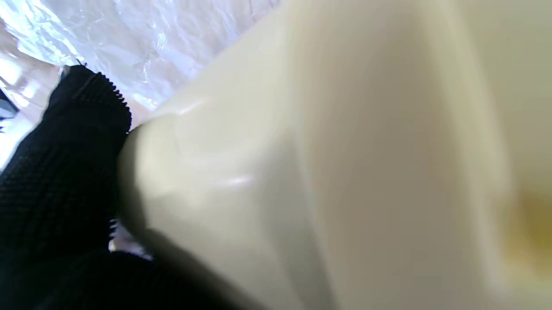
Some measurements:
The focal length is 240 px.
Q1. Can you tell how far point [184, 41] is from the camera, in meters? Tell me briefly.
A1. About 0.158m.

Q2. what depth is point [133, 46] at
[meters] Tell me briefly.
A2. Around 0.170m.

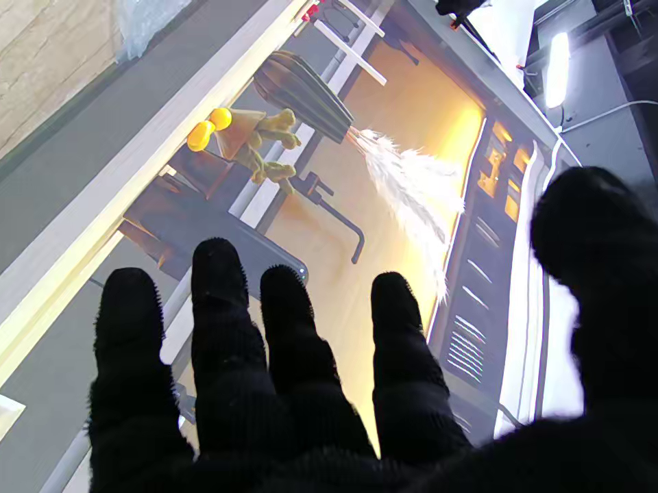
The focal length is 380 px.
Q3. Can you tell how far point [505, 95] is from the camera, in meters? Tell me briefly.
A3. About 1.063m.

Q4. what depth is point [83, 261] at
[meters] Tell me briefly.
A4. Around 0.421m.

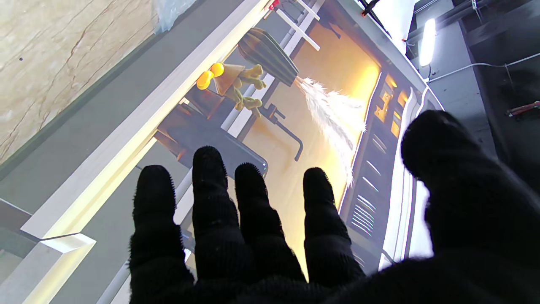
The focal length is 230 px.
Q5. Can you tell how far point [190, 215] is from the camera, in meters? Tell me briefly.
A5. About 0.457m.

Q6. what depth is point [402, 245] at
[meters] Tell me briefly.
A6. Around 0.751m.

